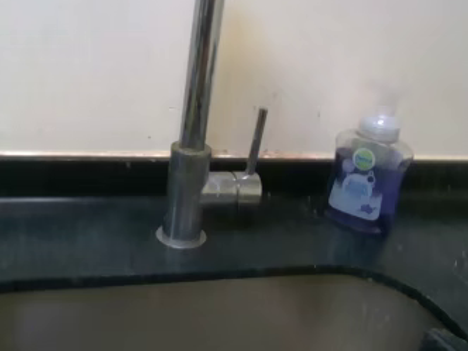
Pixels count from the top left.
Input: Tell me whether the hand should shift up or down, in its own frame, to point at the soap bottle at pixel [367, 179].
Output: down
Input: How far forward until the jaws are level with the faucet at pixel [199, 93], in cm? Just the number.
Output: 30.3
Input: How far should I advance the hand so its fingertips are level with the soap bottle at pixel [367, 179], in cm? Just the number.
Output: 36.7
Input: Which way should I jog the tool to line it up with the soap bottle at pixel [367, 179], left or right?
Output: right
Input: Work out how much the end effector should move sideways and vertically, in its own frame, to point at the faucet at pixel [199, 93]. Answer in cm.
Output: right by 0.2, then down by 4.4
